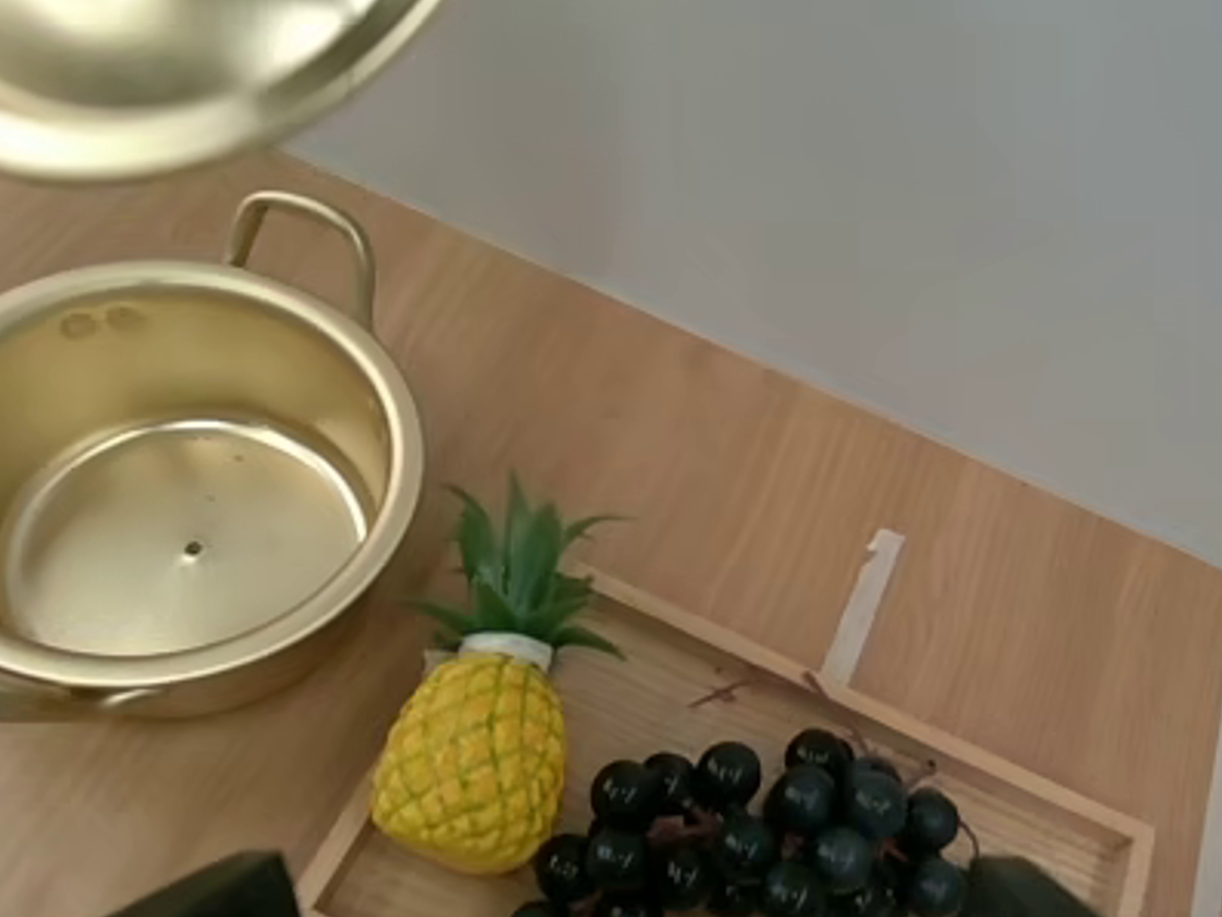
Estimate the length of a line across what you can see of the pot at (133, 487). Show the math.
True size ~ 15.7 cm
Opposite edges: (37, 281), (209, 713)
Size in the image = sqrt((209 - 37)**2 + (713 - 281)**2) = 465 px
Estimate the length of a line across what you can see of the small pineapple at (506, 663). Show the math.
True size ~ 11.5 cm
Opposite edges: (442, 861), (556, 510)
Size in the image = sqrt((556 - 442)**2 + (861 - 510)**2) = 369 px
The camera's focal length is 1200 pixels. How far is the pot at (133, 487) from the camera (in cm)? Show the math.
Distance from the camera = focal length * true size / size in the image = 1200 * 15.7 / 465 = 40.5 cm
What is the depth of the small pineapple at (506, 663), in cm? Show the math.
Distance from the camera = focal length * true size / size in the image = 1200 * 11.5 / 369 = 37.4 cm
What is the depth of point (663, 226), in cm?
50.2
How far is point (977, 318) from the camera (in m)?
0.48
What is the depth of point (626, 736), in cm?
43.2
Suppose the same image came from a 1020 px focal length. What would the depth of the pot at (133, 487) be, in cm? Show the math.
Distance from the camera = focal length * true size / size in the image = 1020 * 15.7 / 465 = 34.4 cm
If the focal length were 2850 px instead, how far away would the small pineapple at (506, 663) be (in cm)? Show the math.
Distance from the camera = focal length * true size / size in the image = 2850 * 11.5 / 369 = 88.8 cm
